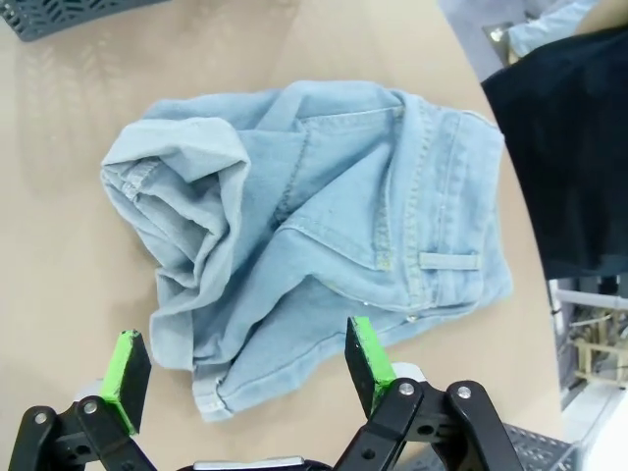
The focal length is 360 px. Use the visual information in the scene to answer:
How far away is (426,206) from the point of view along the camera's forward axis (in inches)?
10.26

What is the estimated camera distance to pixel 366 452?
78mm

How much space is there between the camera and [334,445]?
10.35 inches

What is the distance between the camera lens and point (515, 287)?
336 mm

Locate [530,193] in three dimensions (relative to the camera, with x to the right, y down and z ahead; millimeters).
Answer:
(298, -67, 424)

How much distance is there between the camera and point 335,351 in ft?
0.79

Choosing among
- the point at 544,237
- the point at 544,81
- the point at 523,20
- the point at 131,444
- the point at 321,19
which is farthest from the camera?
the point at 523,20

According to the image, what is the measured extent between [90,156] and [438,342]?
321 mm

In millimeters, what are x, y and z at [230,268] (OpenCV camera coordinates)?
(-46, 14, 192)

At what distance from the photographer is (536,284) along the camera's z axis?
349mm

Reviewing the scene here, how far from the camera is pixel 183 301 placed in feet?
0.63

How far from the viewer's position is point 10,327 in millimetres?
188

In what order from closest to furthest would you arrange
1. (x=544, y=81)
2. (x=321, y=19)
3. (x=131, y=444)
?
(x=131, y=444) < (x=321, y=19) < (x=544, y=81)

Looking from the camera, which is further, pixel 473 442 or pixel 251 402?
pixel 251 402

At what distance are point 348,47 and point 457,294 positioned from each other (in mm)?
233

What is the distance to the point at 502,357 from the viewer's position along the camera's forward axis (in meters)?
0.33

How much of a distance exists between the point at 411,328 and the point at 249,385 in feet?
0.45

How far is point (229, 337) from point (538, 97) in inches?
17.73

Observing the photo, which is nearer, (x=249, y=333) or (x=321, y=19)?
(x=249, y=333)

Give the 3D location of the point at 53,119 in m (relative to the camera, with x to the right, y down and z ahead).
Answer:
(-0.194, -0.092, 0.205)

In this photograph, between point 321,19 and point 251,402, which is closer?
point 251,402

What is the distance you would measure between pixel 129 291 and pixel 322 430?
18.2 centimetres

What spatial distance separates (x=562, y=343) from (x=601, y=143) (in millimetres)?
1851
